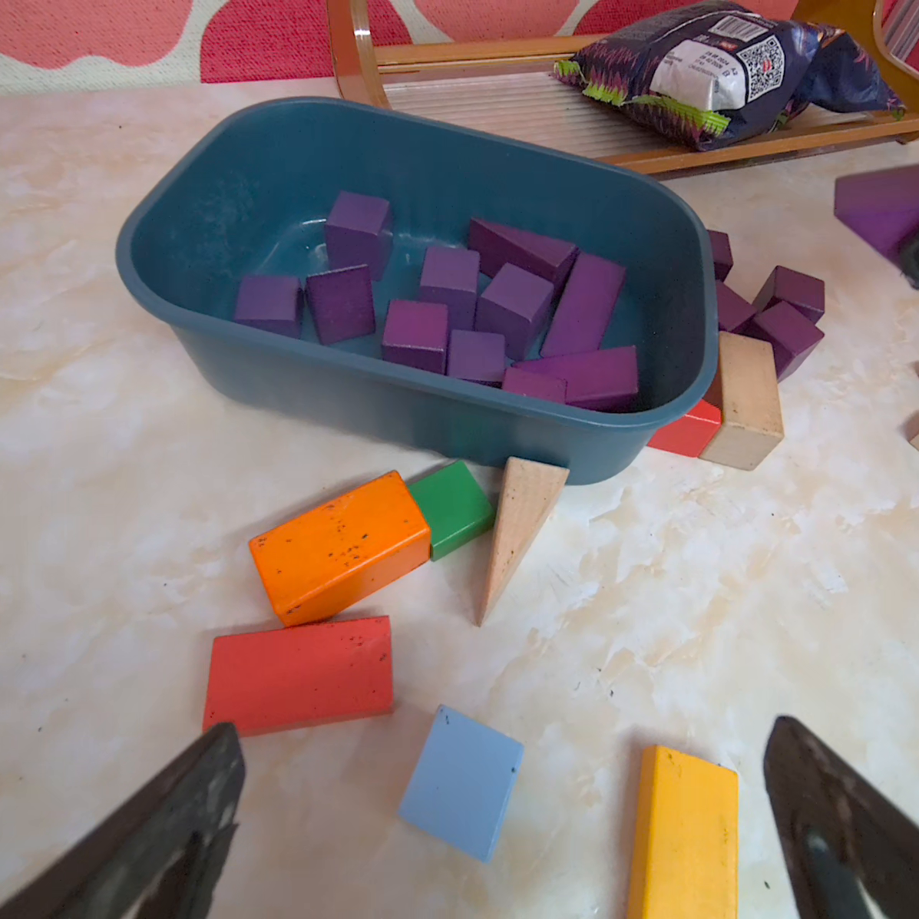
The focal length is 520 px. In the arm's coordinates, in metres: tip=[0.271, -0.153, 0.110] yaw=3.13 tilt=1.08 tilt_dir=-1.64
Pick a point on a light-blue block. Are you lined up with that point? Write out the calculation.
Light-blue block: pixel (462, 781)
Where the gripper would land, going straight down: (469, 775)
Error right in the picture ≈ -0.002 m
Error up in the picture ≈ -0.001 m
Picture right, in the arm's axes = (cos(yaw), sin(yaw)) = (cos(3.13), sin(3.13)) = (-1.000, 0.012)
Picture up, in the arm's axes = (-sin(yaw), cos(yaw)) = (-0.012, -1.000)
Move = error right × picture right + error up × picture up = -0.002 × (-1.000, 0.012) + (-0.001) × (-0.012, -1.000) = (0.002, 0.001) m
Target = tip + move = (0.271, -0.153) + (0.002, 0.001) = (0.273, -0.152) m
Length of the move = √(0.002² + 0.001²) = 0.002 m
Lined up (within 0.02 m)? 0.002 < 0.02, so yes
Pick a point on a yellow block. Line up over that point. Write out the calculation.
Yellow block: pixel (685, 838)
Where the gripper would land, going straight down: (469, 775)
Error right in the picture ≈ 0.071 m
Error up in the picture ≈ -0.014 m
Picture right, in the arm's axes = (cos(yaw), sin(yaw)) = (cos(3.13), sin(3.13)) = (-1.000, 0.012)
Picture up, in the arm's axes = (-sin(yaw), cos(yaw)) = (-0.012, -1.000)
Move = error right × picture right + error up × picture up = 0.071 × (-1.000, 0.012) + (-0.014) × (-0.012, -1.000) = (-0.071, 0.015) m
Target = tip + move = (0.271, -0.153) + (-0.071, 0.015) = (0.200, -0.138) m
Length of the move = √((-0.071)² + 0.015²) = 0.073 m
Lined up to begin with (within 0.02 m)? 0.073 ≥ 0.02, so no
